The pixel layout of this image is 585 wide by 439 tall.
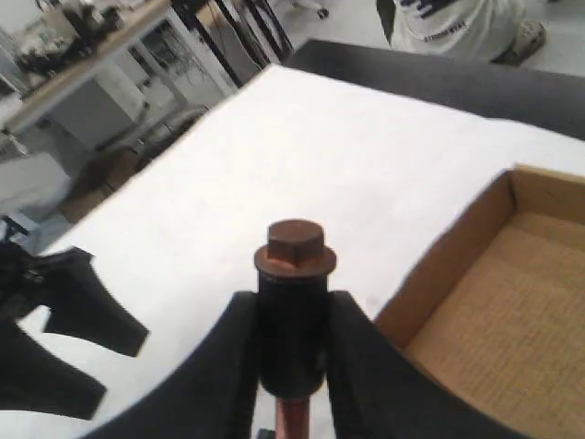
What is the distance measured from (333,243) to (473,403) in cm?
17.1

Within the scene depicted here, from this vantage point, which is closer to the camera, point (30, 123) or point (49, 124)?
point (30, 123)

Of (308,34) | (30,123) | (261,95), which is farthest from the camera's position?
(308,34)

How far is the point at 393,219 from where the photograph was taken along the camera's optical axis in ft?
1.244

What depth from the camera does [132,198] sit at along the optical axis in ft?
2.122

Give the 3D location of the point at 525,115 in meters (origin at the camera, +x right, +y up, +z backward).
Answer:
(0.200, 0.089, -0.386)

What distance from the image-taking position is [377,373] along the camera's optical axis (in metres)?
0.080

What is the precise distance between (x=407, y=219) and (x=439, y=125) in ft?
0.384

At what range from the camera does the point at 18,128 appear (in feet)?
4.893

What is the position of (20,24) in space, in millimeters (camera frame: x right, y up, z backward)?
(-2135, 1531, -3510)

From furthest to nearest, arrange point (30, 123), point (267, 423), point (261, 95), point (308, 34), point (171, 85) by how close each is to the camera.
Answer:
point (171, 85) → point (308, 34) → point (30, 123) → point (261, 95) → point (267, 423)

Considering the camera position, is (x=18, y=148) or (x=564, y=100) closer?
(x=564, y=100)

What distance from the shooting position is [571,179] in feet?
0.905

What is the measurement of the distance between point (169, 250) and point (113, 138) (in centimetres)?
270.6

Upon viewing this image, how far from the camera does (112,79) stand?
2.899m

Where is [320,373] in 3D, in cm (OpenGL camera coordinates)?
(0.7, -3.7, -11.2)

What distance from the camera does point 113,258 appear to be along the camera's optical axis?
559mm

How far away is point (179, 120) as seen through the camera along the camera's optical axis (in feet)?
8.947

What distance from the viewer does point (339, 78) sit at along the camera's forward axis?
1.929 ft

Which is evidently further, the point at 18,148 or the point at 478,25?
the point at 18,148

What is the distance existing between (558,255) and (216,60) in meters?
1.874

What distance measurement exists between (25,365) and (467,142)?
362 mm

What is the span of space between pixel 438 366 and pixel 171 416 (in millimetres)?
247
